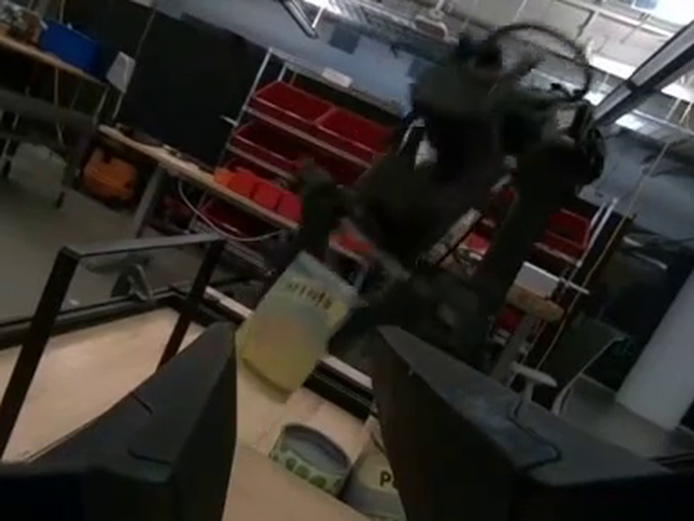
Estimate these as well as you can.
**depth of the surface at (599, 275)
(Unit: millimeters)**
About 4677 millimeters.

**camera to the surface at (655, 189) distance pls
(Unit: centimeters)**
About 459.6 centimeters.

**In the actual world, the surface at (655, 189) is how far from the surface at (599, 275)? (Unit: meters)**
About 0.732 meters.

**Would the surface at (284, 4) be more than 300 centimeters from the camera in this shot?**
Yes.

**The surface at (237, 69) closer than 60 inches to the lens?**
No.

